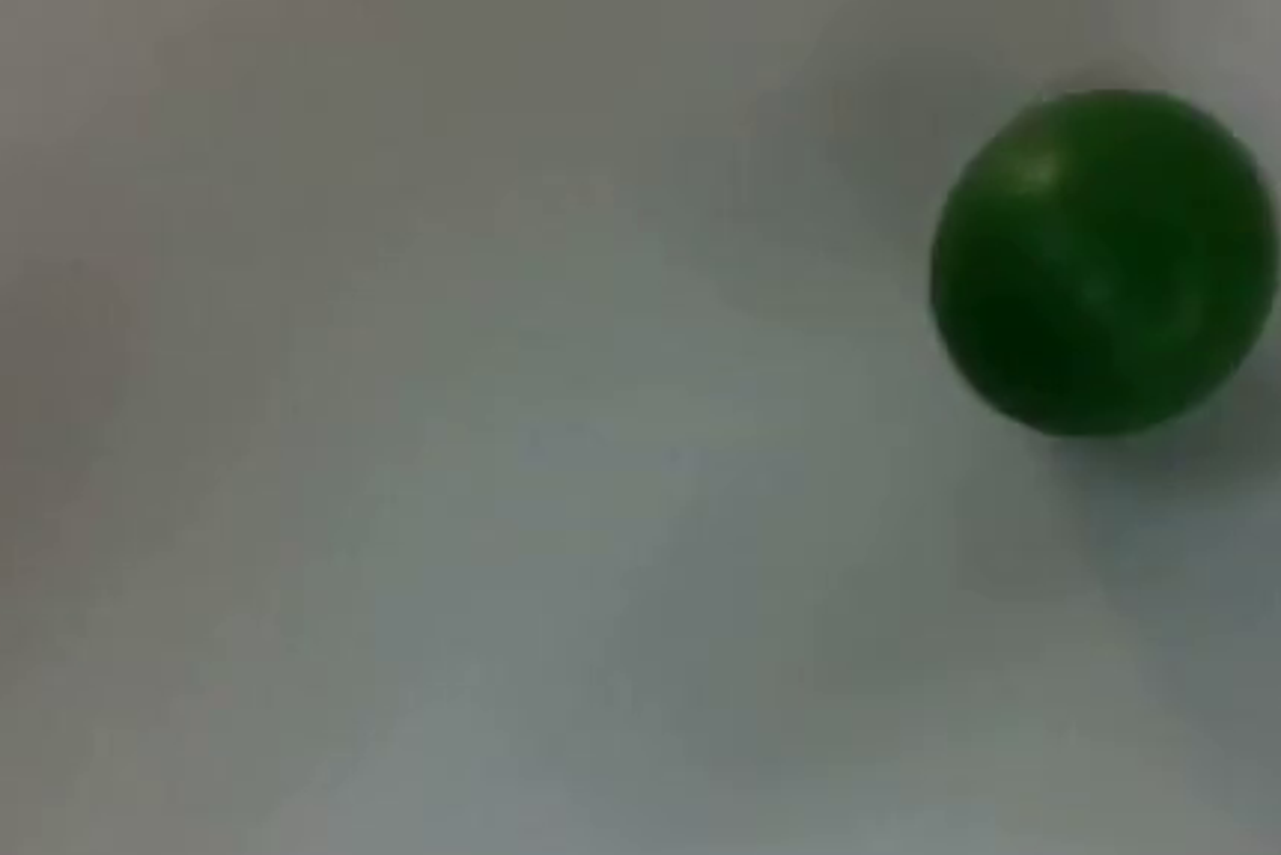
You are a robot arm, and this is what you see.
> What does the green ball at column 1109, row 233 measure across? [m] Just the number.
0.043
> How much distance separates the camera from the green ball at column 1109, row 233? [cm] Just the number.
22.3
